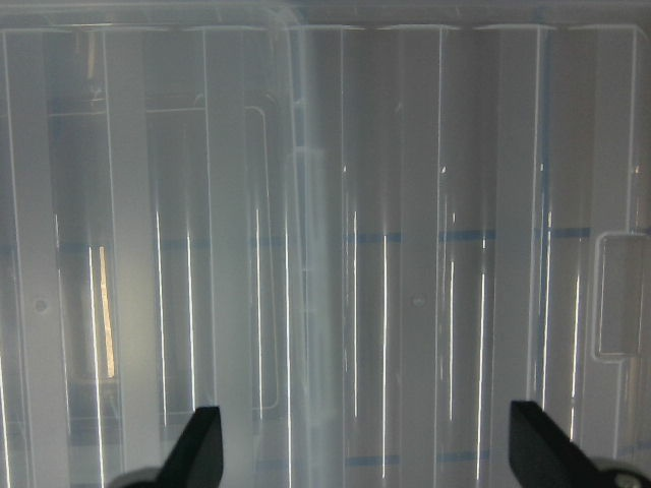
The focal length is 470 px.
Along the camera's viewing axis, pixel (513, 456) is 5.7in out.
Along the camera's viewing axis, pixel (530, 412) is 5.3in out.
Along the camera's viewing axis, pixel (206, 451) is 5.1in out.
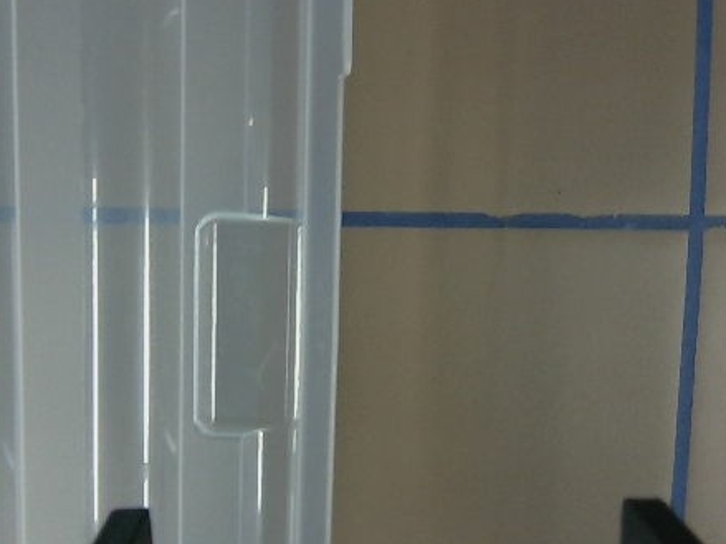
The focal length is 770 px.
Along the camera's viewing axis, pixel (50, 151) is 17.7in out.
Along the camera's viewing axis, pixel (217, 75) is 17.8in out.
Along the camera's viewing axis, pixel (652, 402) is 19.9in out.
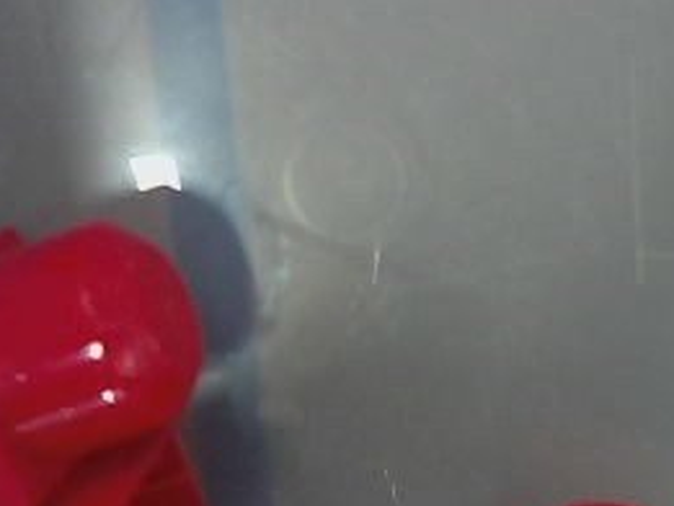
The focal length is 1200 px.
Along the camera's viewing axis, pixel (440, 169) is 6.6in out.
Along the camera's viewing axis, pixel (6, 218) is 6.9in out.
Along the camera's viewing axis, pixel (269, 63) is 6.5in out.
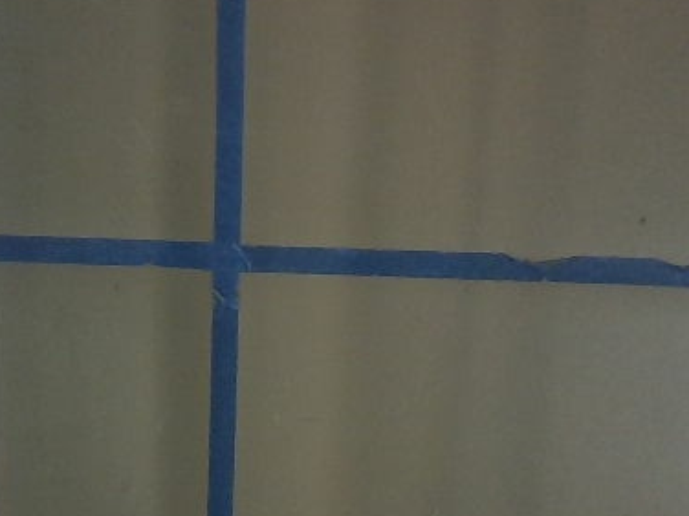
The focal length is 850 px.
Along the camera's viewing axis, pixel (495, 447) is 12.7in out.
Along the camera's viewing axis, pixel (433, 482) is 12.7in out.
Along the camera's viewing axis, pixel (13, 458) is 12.3in out.
